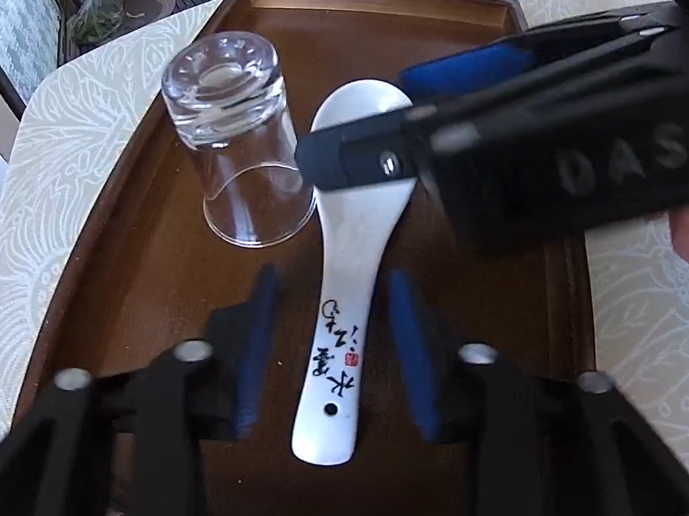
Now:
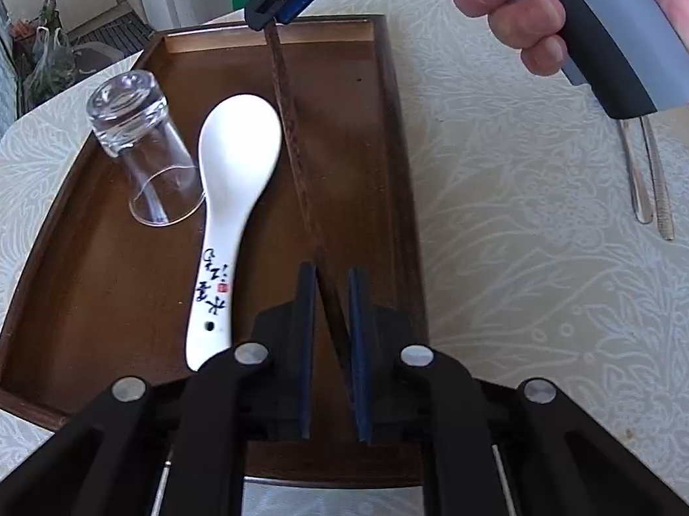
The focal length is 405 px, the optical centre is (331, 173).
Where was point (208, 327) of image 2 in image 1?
[329, 410]
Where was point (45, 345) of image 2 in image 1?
hidden
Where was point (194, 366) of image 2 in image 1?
[303, 457]
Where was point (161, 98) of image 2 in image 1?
[276, 81]
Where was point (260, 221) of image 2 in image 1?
[389, 256]
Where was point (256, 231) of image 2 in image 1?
[384, 269]
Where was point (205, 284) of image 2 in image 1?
[326, 352]
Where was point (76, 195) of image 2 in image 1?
[129, 189]
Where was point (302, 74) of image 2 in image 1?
[426, 56]
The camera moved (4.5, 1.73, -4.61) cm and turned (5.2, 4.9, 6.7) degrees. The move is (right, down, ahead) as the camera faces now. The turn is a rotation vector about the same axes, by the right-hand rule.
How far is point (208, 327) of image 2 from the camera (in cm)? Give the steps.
In image 1: (329, 410)
Lens distortion: too large to triangulate
Depth by eye ≈ 13.9 cm
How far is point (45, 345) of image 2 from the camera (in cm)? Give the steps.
In image 1: hidden, so can't triangulate
Depth by eye ≈ 13.5 cm
